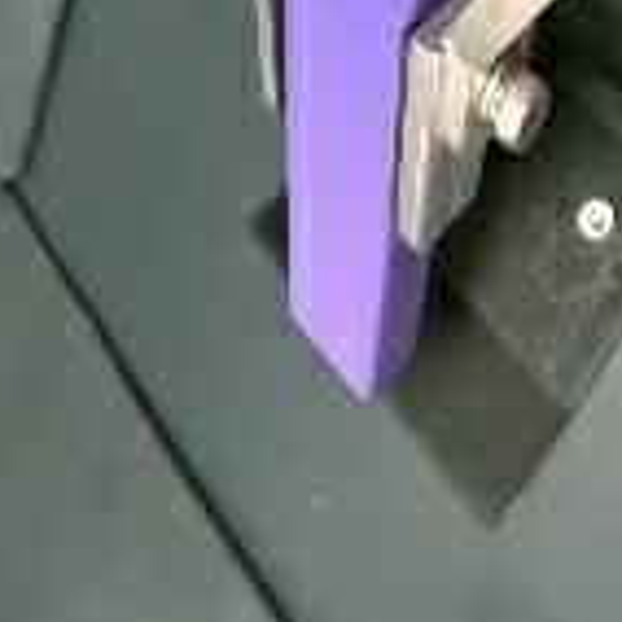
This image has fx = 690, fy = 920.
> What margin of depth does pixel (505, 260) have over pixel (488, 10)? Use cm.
13 cm
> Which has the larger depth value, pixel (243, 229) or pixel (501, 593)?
Pixel (243, 229)
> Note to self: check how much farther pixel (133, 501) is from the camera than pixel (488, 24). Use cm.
24 cm
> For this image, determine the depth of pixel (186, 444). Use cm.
35 cm
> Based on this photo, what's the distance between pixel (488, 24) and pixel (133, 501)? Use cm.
29 cm
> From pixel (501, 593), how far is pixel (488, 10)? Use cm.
20 cm
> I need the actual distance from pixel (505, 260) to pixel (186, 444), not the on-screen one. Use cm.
19 cm
